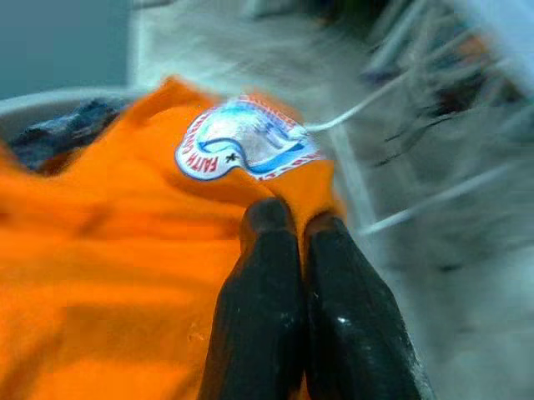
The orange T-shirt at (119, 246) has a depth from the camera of 5 inches.
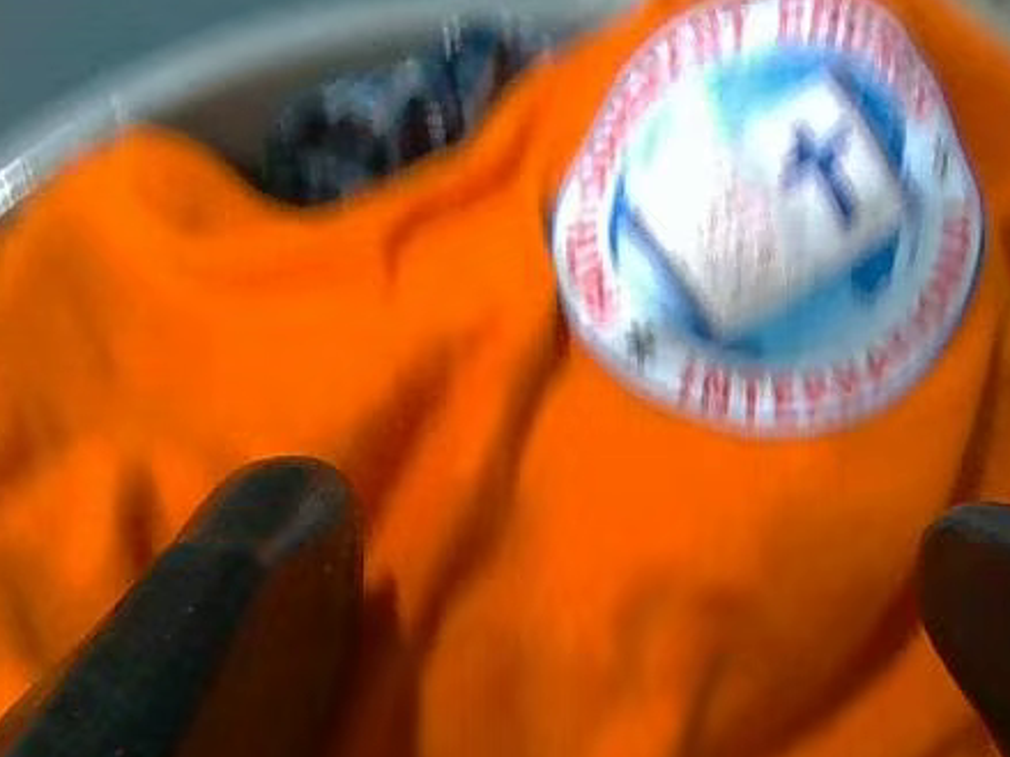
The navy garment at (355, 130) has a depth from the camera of 9 inches.
